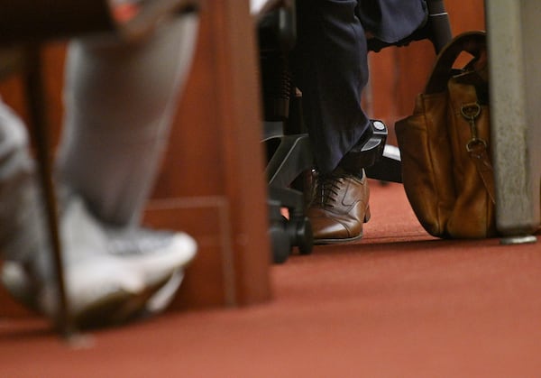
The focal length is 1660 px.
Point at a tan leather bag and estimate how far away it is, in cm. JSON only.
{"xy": [451, 145], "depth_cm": 313.4}
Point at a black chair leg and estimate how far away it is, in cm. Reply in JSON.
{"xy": [46, 175], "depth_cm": 201.9}
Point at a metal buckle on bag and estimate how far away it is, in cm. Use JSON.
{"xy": [471, 118], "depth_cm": 306.6}
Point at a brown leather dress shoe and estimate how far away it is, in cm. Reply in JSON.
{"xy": [339, 207], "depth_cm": 321.7}
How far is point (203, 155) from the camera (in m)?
2.297
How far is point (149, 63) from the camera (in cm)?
207.4
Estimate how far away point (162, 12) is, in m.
1.928
